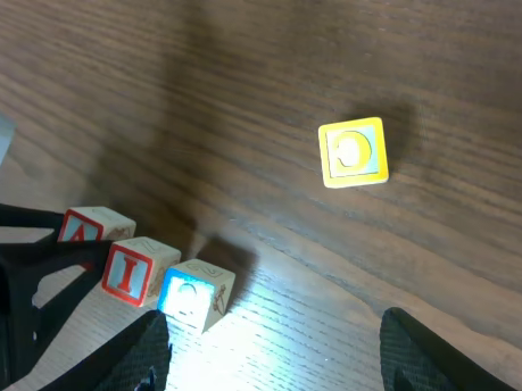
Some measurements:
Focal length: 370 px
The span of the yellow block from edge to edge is three centimetres.
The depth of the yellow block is seventeen centimetres.
